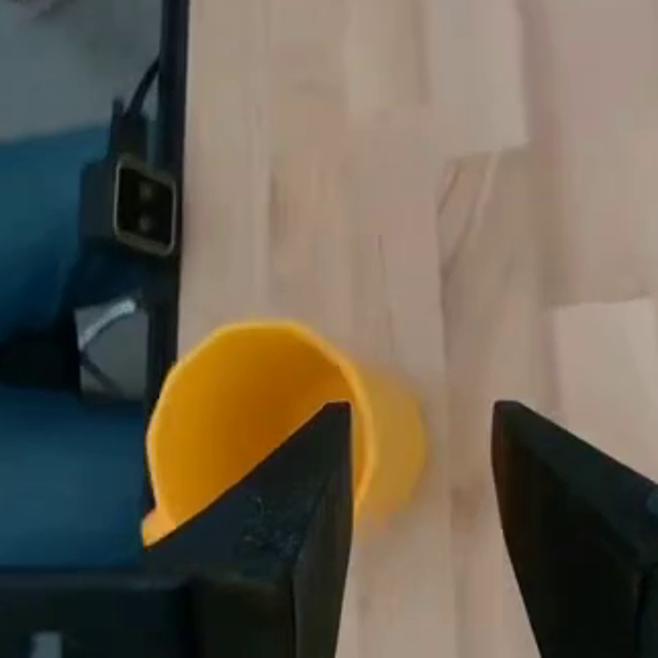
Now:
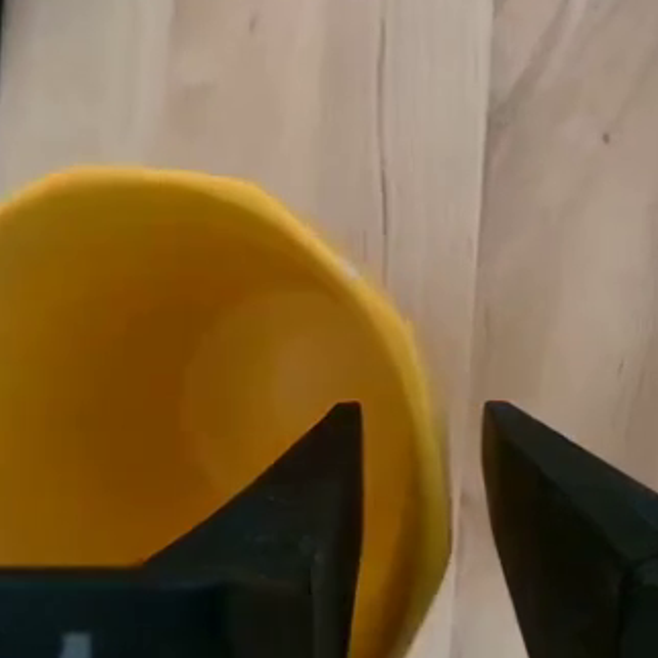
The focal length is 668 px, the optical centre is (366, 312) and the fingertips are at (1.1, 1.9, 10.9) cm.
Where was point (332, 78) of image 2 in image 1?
[356, 265]
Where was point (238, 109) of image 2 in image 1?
[307, 288]
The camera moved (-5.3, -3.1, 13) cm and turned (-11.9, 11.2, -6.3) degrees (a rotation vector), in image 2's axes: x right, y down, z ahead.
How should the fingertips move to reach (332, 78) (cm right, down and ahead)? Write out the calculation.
Same point in image 1: (356, 265)
Lens distortion: small
With the camera's turn undone = (356, 265) rotated by (11.9, -11.2, 6.3) degrees = (234, 110)
Shift in x = 234 - 332 = -98 px
Pixels from centre = 234 - 366 = -132 px
Depth = (focal length * move right - pixels from centre * move ahead) / shift = (668 * (-5.3) - (-132) * 13) / (-98) = (-3540.4 - (-1716)) / (-98) = -1824.4 / (-98) = 18.6 cm
Right of the camera = (x - centre x) * depth / focal length = (332 - 366) * 18.6 / 668 = -0.9 cm
Down from the camera = (y - centre y) * depth / focal length = (78 - 312) * 18.6 / 668 = -6.5 cm
Offset = (right, down, depth) - fingertips = (-0.9, -6.5, 18.6) - (1.1, 1.9, 10.9) = (-2.0, -8.4, 7.7) cm
Between the fingers? no
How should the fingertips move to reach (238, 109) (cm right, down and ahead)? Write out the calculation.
Same point in image 1: (307, 288)
Lens distortion: small
With the camera's turn undone = (307, 288) rotated by (11.9, -11.2, 6.3) degrees = (178, 128)
Shift in x = 178 - 238 = -60 px
Pixels from centre = 178 - 366 = -188 px
Depth = (focal length * move right - pixels from centre * move ahead) / shift = (668 * (-5.3) - (-188) * 13) / (-60) = (-3540.4 - (-2444)) / (-60) = -1096.4 / (-60) = 18.3 cm
Right of the camera = (x - centre x) * depth / focal length = (238 - 366) * 18.3 / 668 = -3.5 cm
Down from the camera = (y - centre y) * depth / focal length = (109 - 312) * 18.3 / 668 = -5.6 cm
Offset = (right, down, depth) - fingertips = (-3.5, -5.6, 18.3) - (1.1, 1.9, 10.9) = (-4.6, -7.5, 7.4) cm
Between the fingers? no
